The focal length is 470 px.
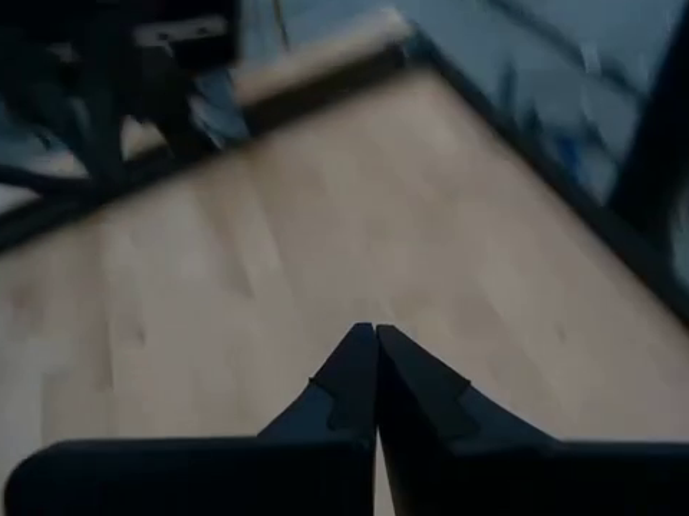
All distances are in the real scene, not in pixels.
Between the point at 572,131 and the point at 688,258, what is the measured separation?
0.569 meters

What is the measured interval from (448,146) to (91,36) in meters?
0.448

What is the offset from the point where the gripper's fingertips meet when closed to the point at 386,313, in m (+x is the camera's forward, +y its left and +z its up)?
(0.362, -0.035, -0.037)

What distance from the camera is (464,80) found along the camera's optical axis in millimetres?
629

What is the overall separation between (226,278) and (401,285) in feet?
0.670

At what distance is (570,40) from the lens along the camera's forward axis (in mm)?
1909

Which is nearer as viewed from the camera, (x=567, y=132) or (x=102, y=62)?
(x=102, y=62)

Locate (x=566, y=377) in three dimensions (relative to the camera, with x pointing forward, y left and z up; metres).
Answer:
(0.402, -0.190, -0.103)

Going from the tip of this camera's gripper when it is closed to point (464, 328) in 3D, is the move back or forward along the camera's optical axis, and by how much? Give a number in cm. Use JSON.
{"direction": "forward", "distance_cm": 33.6}

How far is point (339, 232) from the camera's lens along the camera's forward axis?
1.781ft

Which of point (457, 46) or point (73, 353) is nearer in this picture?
point (73, 353)

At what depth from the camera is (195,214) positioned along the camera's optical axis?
610 mm

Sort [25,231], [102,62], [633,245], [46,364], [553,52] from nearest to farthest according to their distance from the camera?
[102,62]
[633,245]
[46,364]
[25,231]
[553,52]

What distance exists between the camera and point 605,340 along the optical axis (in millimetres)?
413

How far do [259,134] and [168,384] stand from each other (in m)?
0.372

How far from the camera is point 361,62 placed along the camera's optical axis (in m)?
0.704

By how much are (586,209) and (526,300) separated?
0.117 meters

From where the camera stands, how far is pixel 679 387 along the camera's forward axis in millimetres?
380

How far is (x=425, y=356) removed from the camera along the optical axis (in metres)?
0.085

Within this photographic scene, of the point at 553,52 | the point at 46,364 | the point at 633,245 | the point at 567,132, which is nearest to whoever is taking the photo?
the point at 633,245

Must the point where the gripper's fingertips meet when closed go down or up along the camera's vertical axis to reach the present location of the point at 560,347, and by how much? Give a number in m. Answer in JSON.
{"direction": "down", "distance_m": 0.061}

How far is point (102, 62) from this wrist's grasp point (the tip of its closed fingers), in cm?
19.6

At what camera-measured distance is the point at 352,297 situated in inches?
19.30

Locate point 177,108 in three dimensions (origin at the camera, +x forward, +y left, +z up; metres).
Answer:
(0.604, 0.221, 0.198)

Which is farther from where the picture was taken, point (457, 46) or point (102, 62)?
point (457, 46)

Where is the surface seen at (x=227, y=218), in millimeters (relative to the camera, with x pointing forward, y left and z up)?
(593, 151, 51)

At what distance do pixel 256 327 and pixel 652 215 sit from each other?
104.4cm
